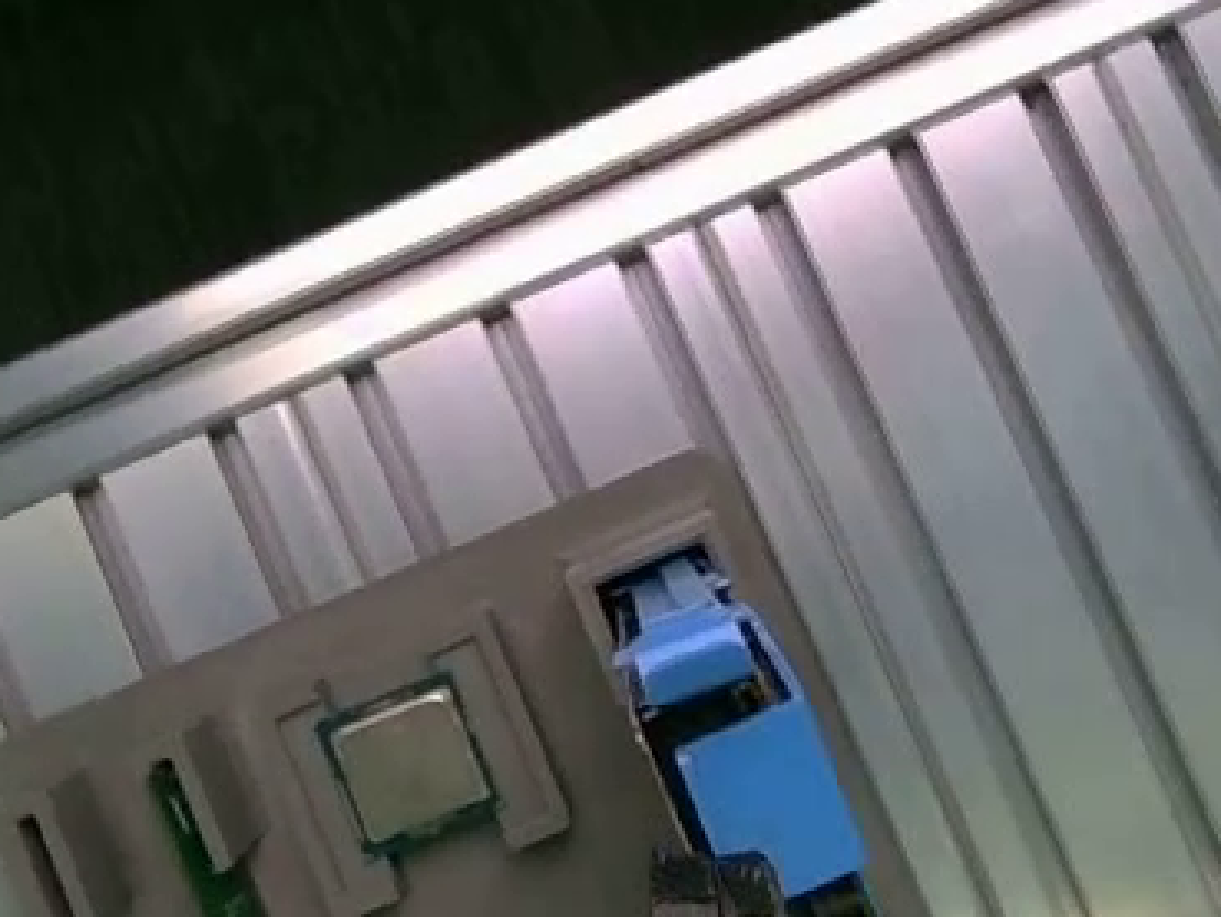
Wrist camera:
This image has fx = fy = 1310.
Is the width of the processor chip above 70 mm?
no
